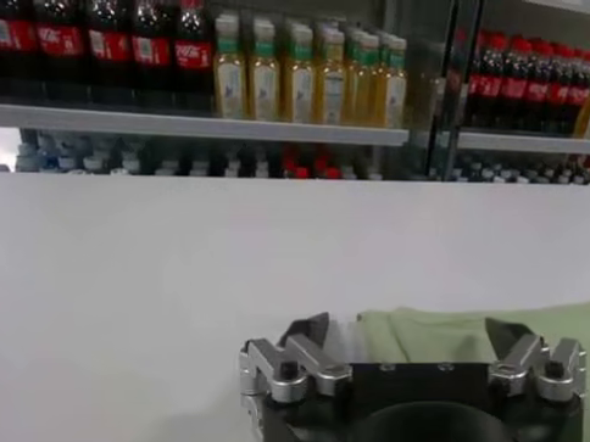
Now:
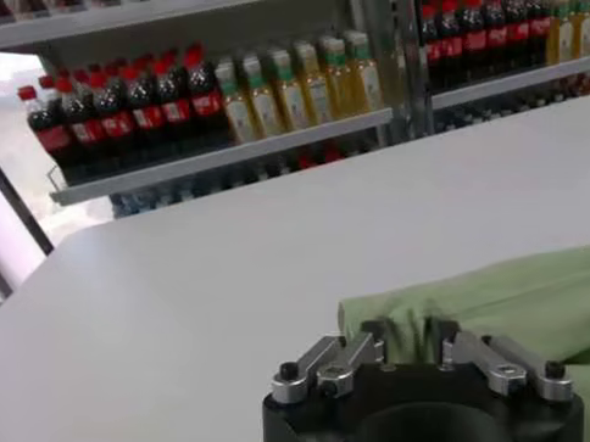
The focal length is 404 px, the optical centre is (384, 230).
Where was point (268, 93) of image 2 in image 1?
[274, 68]
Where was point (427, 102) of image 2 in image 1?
[452, 140]
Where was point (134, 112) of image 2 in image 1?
[90, 33]
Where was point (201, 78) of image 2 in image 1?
[196, 22]
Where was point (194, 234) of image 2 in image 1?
[144, 239]
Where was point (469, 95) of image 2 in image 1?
[493, 144]
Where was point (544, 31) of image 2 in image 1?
[580, 101]
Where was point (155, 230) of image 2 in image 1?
[72, 211]
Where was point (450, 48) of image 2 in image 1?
[488, 87]
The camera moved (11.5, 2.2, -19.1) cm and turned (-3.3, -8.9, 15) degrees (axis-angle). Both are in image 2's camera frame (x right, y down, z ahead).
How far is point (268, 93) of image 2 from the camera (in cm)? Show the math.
Same point in image 1: (274, 68)
Lens distortion: small
With the camera's turn undone = (274, 68) rotated by (3.3, 8.9, -15) degrees = (297, 73)
Parallax in x = 297 - 268 = 29 px
Pixels from centre = 297 - 384 = -87 px
Depth = (focal length * move right - pixels from centre * move ahead) / parallax = (404 * 11.5 - (-87) * (-19.1)) / 29 = (4646 - 1661.7) / 29 = 2984.3 / 29 = 102.9 cm
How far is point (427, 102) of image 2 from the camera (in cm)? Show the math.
Same point in image 1: (452, 140)
Lens distortion: small
With the camera's turn undone = (452, 140) rotated by (3.3, 8.9, -15) degrees = (489, 88)
Parallax in x = 489 - 427 = 62 px
Pixels from centre = 489 - 384 = 105 px
Depth = (focal length * move right - pixels from centre * move ahead) / parallax = (404 * 11.5 - 105 * (-19.1)) / 62 = (4646 - (-2005.5)) / 62 = 6651.5 / 62 = 107.3 cm
